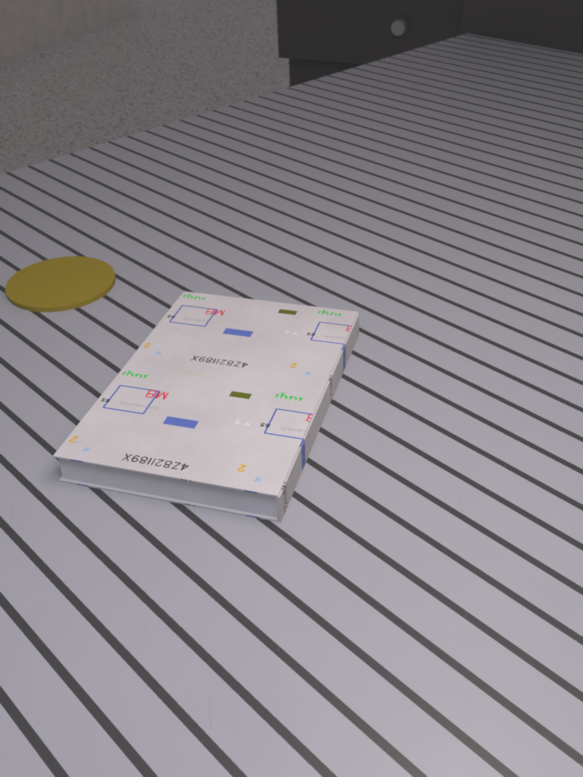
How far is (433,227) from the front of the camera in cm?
72.6

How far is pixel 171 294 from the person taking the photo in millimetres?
643

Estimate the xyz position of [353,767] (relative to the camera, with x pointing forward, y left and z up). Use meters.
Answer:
(0.326, -0.024, -0.150)

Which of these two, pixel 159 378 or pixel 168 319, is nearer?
pixel 159 378

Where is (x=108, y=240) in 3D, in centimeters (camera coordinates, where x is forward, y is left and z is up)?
(72.4, 16.0, 12.9)

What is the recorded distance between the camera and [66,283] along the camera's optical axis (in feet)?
2.145

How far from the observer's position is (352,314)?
57.2 centimetres

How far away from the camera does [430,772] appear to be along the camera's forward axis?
32.3 cm

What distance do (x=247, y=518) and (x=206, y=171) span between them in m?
0.508

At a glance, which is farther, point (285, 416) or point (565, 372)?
point (565, 372)

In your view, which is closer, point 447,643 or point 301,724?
point 301,724

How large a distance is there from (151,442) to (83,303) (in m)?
0.208

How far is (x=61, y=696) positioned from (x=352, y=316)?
315mm

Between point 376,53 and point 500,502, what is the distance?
4.026 ft

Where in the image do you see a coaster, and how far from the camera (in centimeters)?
(60, 284), 65.3 centimeters

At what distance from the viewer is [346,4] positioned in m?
1.451

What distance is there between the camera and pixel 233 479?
0.437 metres

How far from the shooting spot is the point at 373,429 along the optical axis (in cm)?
49.8
